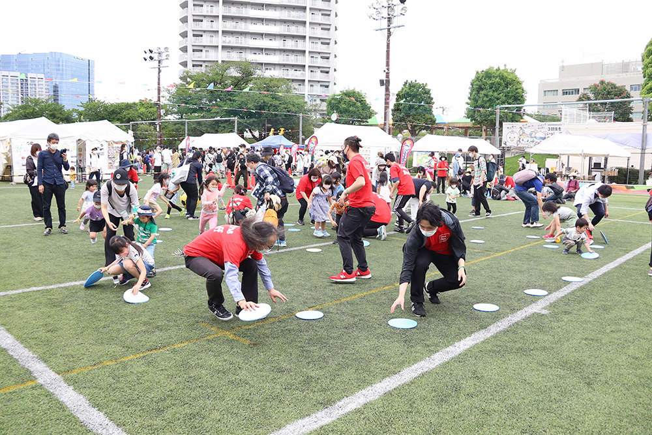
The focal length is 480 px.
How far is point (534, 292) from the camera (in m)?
6.08
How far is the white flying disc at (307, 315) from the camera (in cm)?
507.4
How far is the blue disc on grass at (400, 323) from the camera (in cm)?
484.8
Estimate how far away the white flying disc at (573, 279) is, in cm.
676.6
